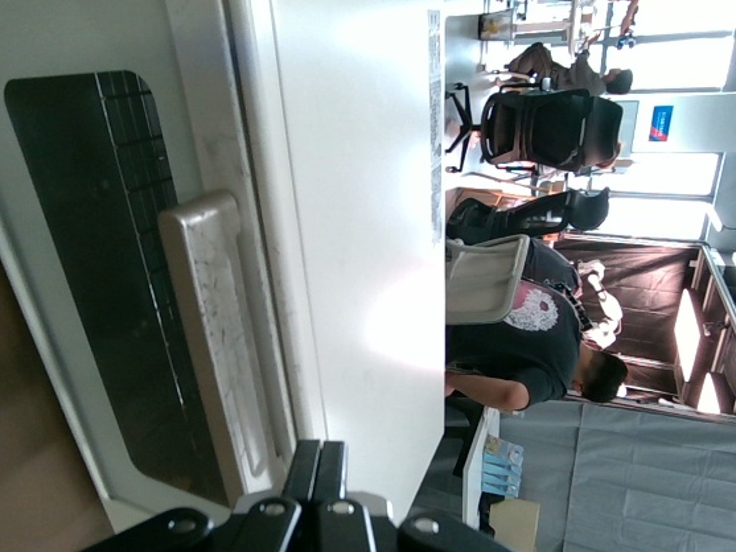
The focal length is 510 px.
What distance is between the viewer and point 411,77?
0.271 metres

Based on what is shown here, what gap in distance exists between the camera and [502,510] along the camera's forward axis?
2260mm

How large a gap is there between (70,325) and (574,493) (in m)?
2.647

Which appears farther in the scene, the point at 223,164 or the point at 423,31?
the point at 423,31

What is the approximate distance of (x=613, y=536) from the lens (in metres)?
2.424

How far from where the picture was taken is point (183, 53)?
6.49 inches

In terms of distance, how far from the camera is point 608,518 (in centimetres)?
240.2

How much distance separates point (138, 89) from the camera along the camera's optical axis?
187 mm

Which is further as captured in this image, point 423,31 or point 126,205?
point 423,31

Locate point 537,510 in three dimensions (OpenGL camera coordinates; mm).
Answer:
(765, -1062, -2275)

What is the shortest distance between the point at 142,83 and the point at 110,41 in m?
0.016

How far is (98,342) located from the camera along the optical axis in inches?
10.52

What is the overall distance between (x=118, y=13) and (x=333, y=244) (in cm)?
11.1

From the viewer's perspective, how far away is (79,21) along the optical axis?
0.592ft

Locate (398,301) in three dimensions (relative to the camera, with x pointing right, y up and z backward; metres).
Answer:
(0.017, -0.015, -0.294)

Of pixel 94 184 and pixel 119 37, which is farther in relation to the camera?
pixel 94 184

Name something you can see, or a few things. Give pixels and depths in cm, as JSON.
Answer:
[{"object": "oven door", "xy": [114, 279], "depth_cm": 24.2}]

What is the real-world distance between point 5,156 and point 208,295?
5.83 inches
